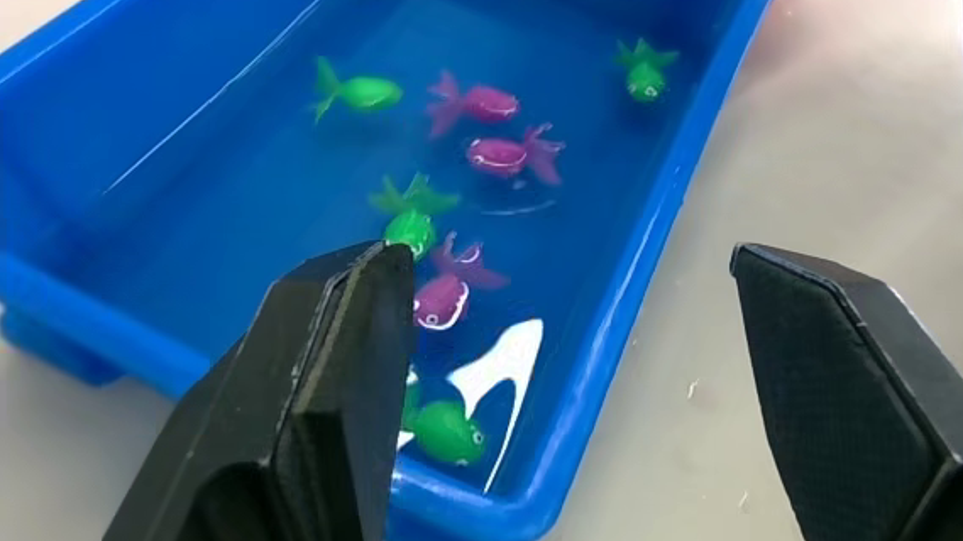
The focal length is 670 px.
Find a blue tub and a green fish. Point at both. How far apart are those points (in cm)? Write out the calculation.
Blue tub: pixel (168, 176), depth ≈ 23.1 cm
Green fish: pixel (645, 63), depth ≈ 30.9 cm
Offset across the image ≈ 19.1 cm
Depth offset = 30.9 - 23.1 = 7.8 cm
Distance = √(offset across the image² + depth offset²) = √(19.1² + 7.8²) = 20.6 cm
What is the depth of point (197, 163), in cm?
23.8
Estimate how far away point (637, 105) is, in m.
0.301
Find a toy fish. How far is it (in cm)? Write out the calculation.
Pixel: (498, 156)
Edge pixels: (470, 147), (555, 155)
Span in the image = √((555 - 470)² + (155 - 147)²) = 85 px
Actual span ≈ 3.5 cm
Distance = focal length · actual span / span in the image = 670 · 3.5 / 85 = 27.6 cm
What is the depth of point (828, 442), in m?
0.071
